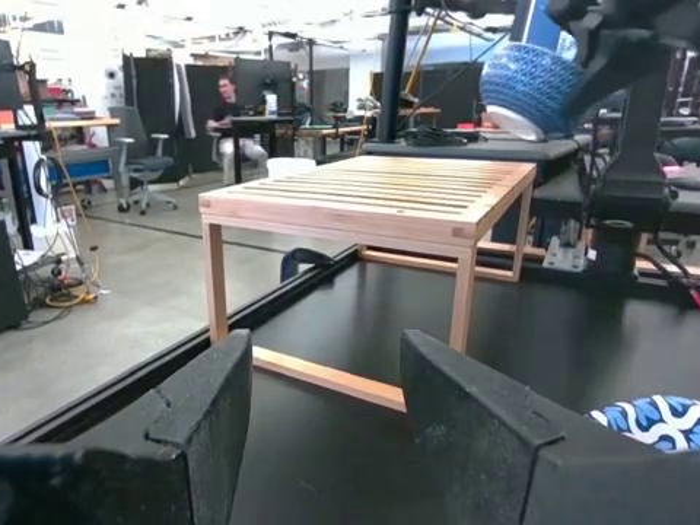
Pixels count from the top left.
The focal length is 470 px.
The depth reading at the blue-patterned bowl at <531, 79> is 45.8 cm.
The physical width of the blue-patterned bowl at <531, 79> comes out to 8.9 cm.
